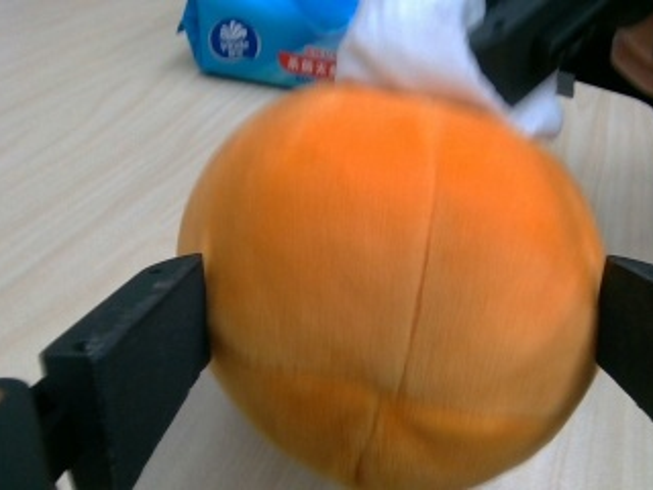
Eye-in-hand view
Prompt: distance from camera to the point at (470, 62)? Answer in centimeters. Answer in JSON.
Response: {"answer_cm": 9.8}

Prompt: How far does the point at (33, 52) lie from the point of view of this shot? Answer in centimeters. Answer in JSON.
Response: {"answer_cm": 34.2}

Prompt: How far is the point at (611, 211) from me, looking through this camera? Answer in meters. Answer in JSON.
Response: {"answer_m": 0.264}

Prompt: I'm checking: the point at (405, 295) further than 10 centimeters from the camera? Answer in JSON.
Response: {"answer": false}

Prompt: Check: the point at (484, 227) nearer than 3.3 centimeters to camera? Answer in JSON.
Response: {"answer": false}

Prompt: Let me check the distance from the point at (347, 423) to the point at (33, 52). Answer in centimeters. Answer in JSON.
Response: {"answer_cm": 38.4}

